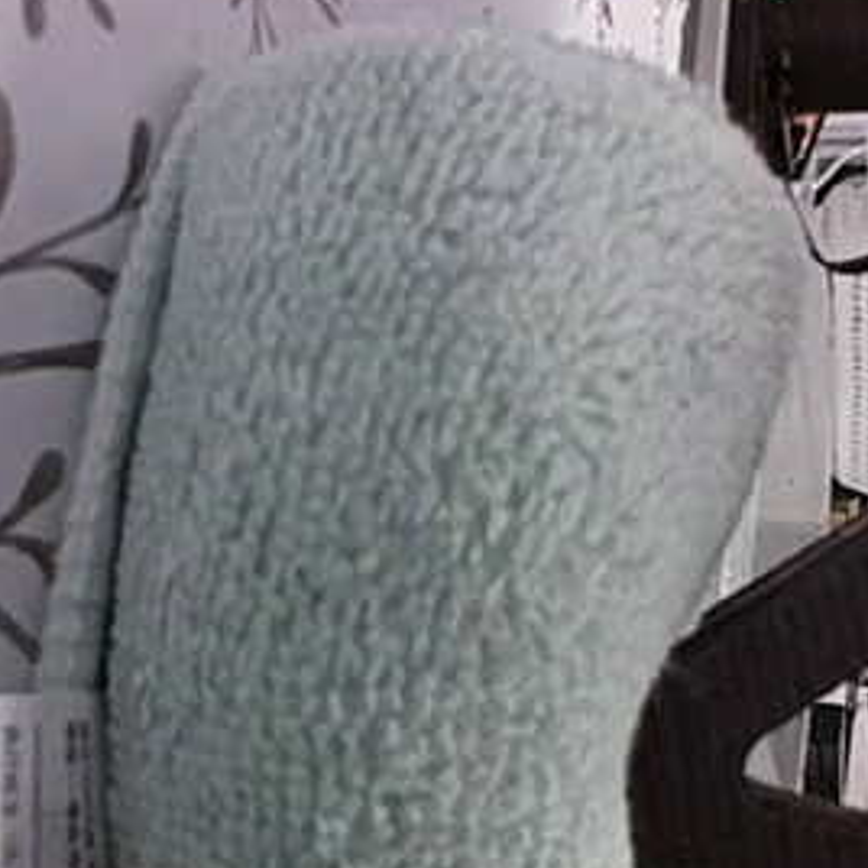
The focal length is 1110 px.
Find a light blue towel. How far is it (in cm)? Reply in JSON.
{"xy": [458, 299], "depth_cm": 7.4}
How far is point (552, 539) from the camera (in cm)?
7.4
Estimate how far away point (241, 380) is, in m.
0.076
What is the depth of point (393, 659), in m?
0.074
